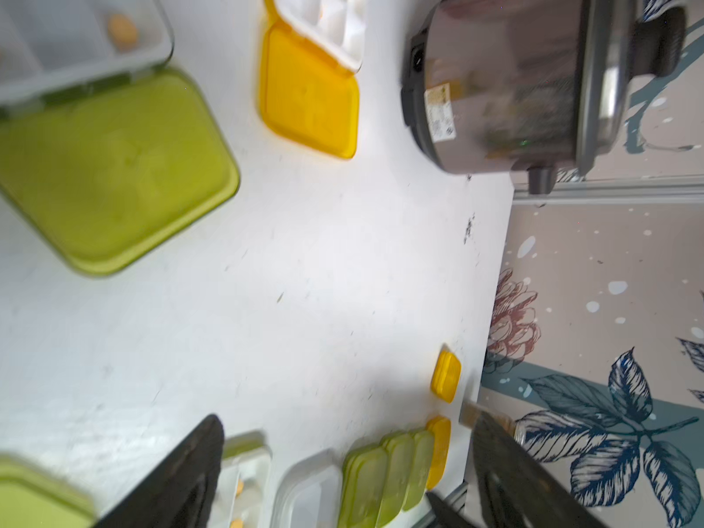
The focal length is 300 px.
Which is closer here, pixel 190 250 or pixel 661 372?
pixel 190 250

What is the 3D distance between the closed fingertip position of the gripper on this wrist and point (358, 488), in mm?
280

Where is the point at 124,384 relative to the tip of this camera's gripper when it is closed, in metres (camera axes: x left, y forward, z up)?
(0.122, 0.063, -0.013)

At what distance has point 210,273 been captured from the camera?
190mm

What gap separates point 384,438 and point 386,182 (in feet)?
0.986

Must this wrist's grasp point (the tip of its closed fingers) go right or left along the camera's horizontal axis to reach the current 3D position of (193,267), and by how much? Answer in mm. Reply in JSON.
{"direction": "left", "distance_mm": 96}

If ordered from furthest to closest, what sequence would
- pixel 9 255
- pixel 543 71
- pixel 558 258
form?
1. pixel 558 258
2. pixel 543 71
3. pixel 9 255

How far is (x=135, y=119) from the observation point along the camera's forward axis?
0.486 ft

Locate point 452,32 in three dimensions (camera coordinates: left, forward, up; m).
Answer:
(-0.097, 0.285, 0.209)

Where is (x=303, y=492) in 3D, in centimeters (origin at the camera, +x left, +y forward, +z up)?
(4.2, 25.6, -18.3)

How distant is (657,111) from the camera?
1.742 feet

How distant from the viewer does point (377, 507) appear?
35.2 cm

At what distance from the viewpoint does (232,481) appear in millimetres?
204

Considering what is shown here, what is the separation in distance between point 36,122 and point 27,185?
0.082 ft

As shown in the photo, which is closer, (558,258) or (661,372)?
(661,372)

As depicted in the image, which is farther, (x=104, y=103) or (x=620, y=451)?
(x=620, y=451)

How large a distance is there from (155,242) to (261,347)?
0.105 meters

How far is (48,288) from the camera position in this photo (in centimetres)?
13.2

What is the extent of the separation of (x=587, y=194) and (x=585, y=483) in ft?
1.992

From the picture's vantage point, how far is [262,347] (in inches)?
8.98

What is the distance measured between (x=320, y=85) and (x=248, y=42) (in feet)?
0.214

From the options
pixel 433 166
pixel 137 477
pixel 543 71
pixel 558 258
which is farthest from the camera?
pixel 558 258

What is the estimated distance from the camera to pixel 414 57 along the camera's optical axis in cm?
32.1

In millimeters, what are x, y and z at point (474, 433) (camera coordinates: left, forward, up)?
(-38, 95, -50)

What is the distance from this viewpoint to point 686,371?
1.873 feet

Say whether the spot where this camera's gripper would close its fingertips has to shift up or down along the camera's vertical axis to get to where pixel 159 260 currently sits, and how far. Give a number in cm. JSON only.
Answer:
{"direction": "up", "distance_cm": 5.1}

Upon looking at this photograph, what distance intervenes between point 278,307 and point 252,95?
14.5cm
